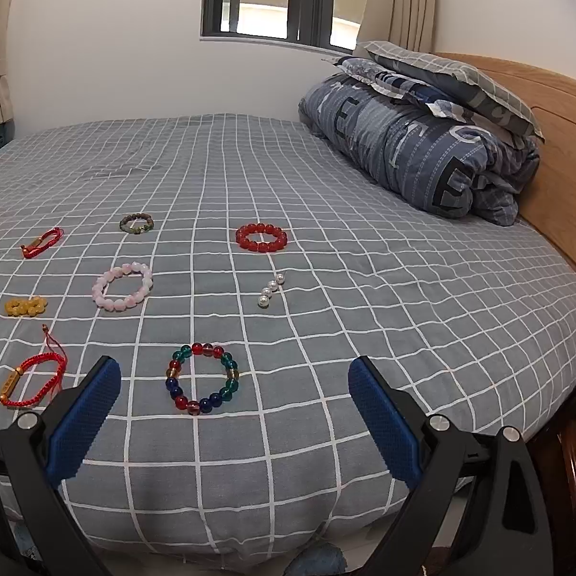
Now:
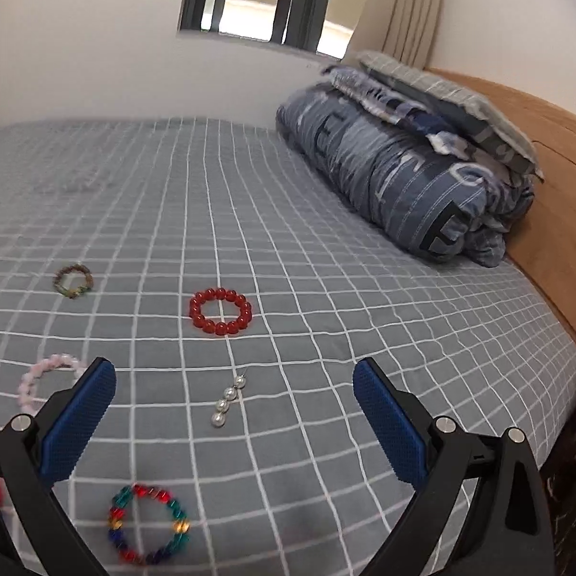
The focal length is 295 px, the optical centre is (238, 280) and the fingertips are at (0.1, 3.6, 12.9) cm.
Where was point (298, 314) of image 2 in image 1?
[325, 241]
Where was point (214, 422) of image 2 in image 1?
[261, 303]
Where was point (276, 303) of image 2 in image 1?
[307, 234]
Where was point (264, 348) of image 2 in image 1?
[299, 260]
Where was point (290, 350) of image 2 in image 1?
[321, 263]
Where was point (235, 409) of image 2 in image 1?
[277, 297]
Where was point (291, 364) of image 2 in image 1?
[321, 271]
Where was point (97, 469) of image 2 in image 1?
[160, 337]
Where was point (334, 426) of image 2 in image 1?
[361, 312]
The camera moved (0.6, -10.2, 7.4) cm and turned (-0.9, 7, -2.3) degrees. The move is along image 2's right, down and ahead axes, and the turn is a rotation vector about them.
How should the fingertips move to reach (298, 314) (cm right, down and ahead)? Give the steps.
In image 1: (325, 241)
Lens distortion: small
With the camera's turn undone = (325, 241) rotated by (0.9, -7, 2.3) degrees = (289, 240)
Parallax in y = 240 − 314 = -74 px
Pixels from centre = 240 − 280 = -40 px
Depth = (focal length × move down − pixels from centre × move ahead) / parallax = (295 × (-10.2) − (-40) × 7.4) / (-74) = (-3009 − (-296)) / (-74) = -2713 / (-74) = 36.7 cm
Right of the camera ≈ 7.6 cm
Down from the camera ≈ 4.3 cm
Offset = (right, down, depth) − fingertips = (7.6, 4.3, 36.7) − (0.1, 3.6, 12.9) = (7.5, 0.7, 23.8) cm
Would the fingertips close on that exact spot? no
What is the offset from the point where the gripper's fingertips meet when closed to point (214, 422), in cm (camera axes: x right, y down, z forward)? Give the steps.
In image 1: (261, 303)
Lens distortion: too large to triangulate
Estimated depth ≈ 23.0 cm
Right of the camera ≈ -2.0 cm
Down from the camera ≈ 12.1 cm
Offset = (right, down, depth) − fingertips = (-2.0, 12.1, 23.0) − (0.1, 3.6, 12.9) = (-2.1, 8.5, 10.1) cm
Would the fingertips close on that exact spot? no
